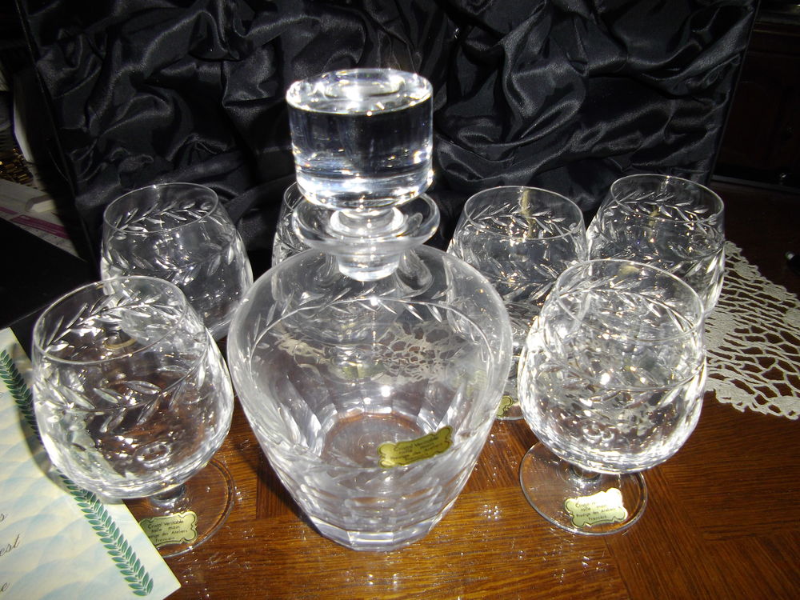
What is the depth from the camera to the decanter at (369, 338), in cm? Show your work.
Edge pixels: (287, 89), (433, 527)
Real size across the view ≈ 20.5 cm
Size in pixels = √((433 − 287)² + (527 − 89)²) = 462 px
Focal length ≈ 620 px
Depth = focal length × real size / size in pixels = 620 × 20.5 / 462 = 27.5 cm
